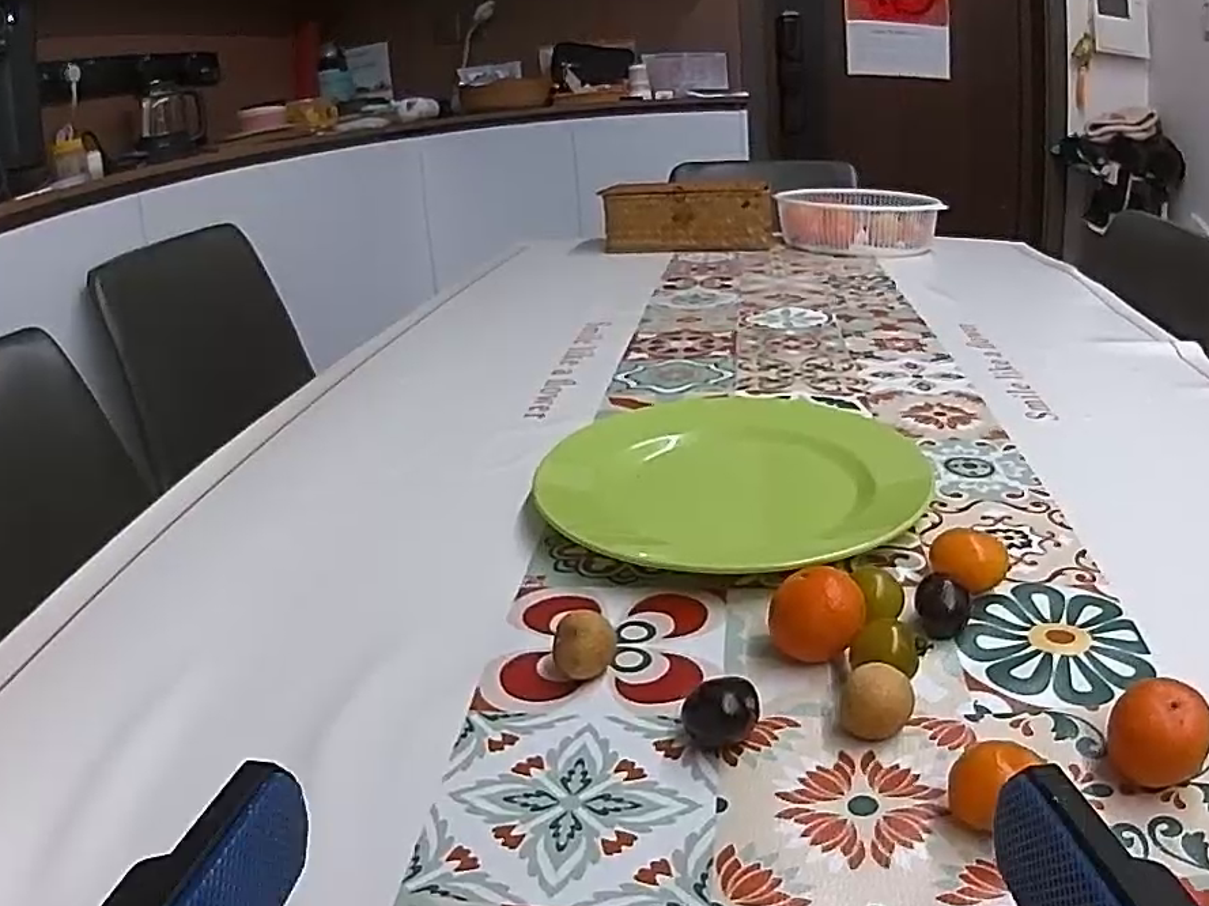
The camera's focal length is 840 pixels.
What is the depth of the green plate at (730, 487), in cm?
45.3
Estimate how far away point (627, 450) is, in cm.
50.3
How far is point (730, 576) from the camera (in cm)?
39.6
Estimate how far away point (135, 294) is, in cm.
97.5
